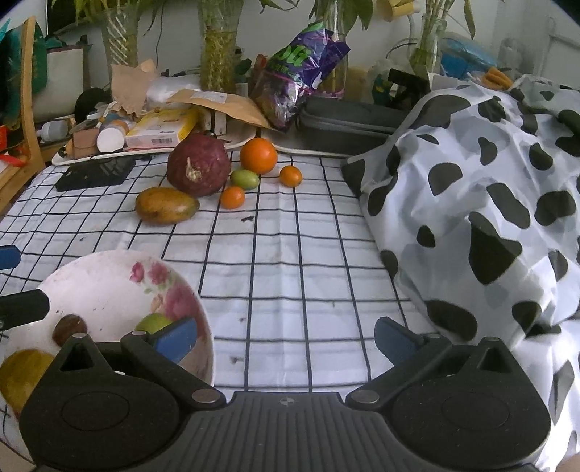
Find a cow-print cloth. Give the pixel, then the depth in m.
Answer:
(471, 203), 0.245 m

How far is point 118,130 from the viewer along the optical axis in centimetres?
36.3

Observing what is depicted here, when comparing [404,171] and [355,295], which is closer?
[355,295]

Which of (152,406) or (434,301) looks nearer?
(152,406)

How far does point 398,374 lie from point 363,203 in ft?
0.95

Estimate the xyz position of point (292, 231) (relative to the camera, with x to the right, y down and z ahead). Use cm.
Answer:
(0.5, -2.3, 29.3)

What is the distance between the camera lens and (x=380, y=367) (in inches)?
7.67

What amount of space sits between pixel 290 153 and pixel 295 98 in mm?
106

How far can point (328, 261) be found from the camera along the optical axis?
26.9 cm

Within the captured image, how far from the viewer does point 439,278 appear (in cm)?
23.0

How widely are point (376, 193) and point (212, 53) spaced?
418mm

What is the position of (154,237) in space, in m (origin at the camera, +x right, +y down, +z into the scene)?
(-0.147, -0.017, 0.274)

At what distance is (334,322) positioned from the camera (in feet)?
0.73

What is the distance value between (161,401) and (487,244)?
255 mm

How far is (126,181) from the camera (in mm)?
346

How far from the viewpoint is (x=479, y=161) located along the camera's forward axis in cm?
27.6

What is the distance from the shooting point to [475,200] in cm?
24.4

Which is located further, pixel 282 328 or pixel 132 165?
pixel 132 165
